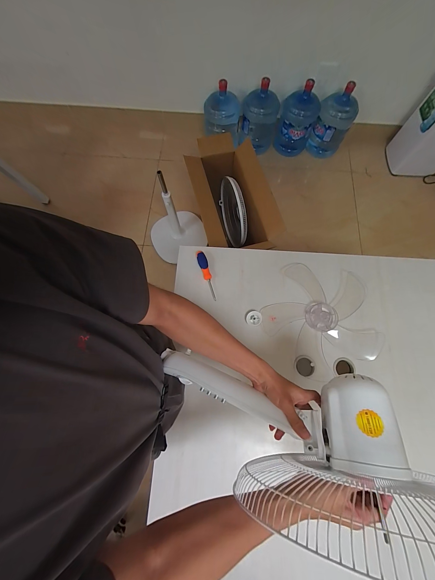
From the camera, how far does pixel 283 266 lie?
0.794 m

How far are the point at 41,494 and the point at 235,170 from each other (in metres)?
1.396

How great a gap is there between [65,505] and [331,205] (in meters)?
1.980

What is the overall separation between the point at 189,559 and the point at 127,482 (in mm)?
127

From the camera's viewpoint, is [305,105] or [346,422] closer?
[346,422]

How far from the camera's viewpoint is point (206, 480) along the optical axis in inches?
24.23

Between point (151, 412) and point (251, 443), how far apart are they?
0.386 metres

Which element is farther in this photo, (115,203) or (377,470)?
(115,203)

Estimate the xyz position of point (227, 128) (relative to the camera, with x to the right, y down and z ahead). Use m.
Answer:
(0.074, -1.166, 1.646)

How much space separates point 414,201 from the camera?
175.7 centimetres

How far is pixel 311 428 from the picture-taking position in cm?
41.4

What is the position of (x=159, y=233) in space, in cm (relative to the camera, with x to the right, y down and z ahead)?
(-41.2, -40.4, 163.0)

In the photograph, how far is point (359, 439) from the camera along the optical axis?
0.364 m

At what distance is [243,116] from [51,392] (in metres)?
1.998

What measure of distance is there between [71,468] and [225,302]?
0.578m

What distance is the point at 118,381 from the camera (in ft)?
1.030

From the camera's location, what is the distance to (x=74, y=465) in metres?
0.237

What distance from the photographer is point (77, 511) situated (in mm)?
234

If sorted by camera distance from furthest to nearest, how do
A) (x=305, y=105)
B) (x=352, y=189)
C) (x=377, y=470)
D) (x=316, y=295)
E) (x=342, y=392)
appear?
(x=352, y=189), (x=305, y=105), (x=316, y=295), (x=342, y=392), (x=377, y=470)

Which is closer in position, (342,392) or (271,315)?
(342,392)

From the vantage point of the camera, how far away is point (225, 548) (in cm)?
32.2

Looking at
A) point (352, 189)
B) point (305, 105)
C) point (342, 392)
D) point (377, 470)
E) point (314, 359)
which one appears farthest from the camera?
point (352, 189)

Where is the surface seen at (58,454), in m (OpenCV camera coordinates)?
(-0.155, 0.160, 0.223)
